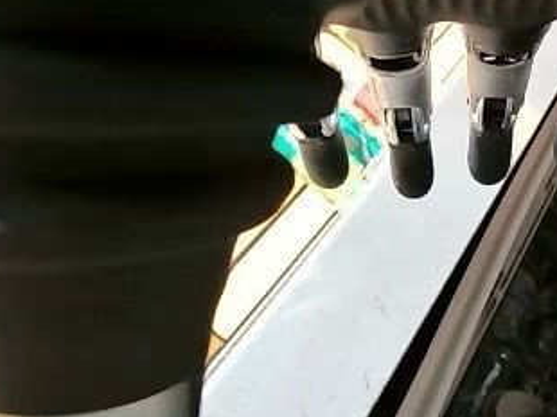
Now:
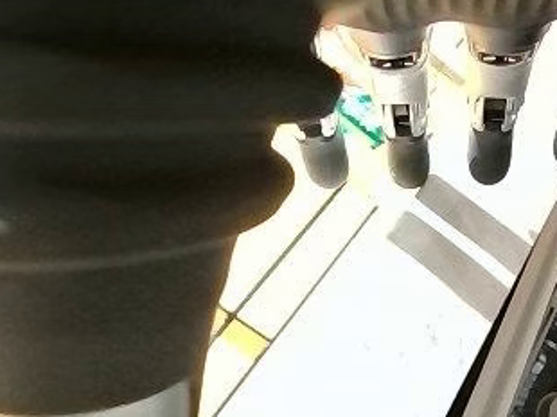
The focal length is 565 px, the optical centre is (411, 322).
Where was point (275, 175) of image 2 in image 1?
on the gripper
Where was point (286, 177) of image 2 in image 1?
on the gripper
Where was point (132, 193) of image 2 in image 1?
on the gripper
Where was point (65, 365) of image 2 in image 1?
on the gripper
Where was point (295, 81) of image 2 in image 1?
on the gripper
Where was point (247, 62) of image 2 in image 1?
on the gripper
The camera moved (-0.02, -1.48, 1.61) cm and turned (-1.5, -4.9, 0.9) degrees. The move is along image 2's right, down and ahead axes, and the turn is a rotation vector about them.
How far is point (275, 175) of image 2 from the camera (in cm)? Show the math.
Match in image 1: it moves with the camera, so can't triangulate
Estimated depth ≈ 6.1 cm
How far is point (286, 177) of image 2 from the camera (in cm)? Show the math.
Match in image 1: it moves with the camera, so can't triangulate
Estimated depth ≈ 6.5 cm
